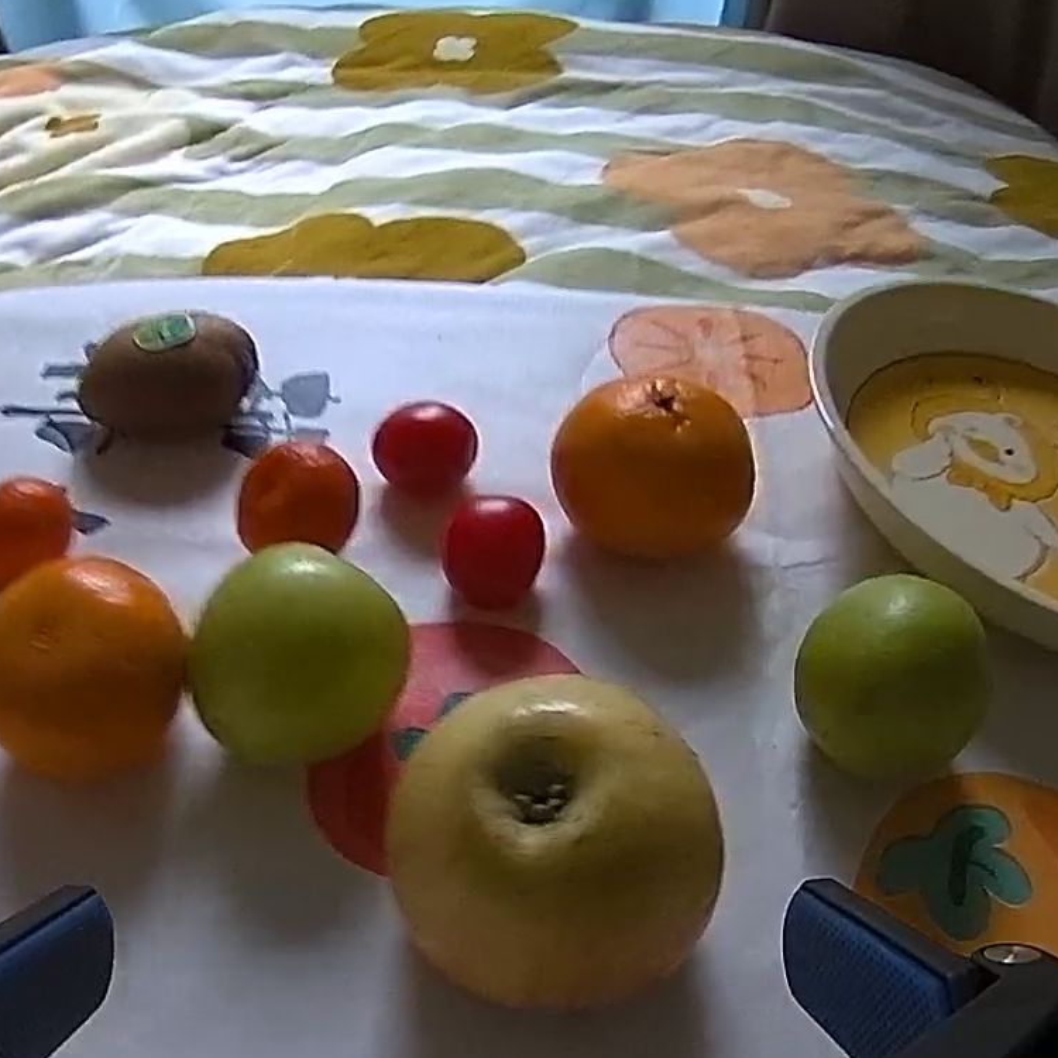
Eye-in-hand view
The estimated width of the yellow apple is 6.8 cm.
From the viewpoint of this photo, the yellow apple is 19.7 cm away.
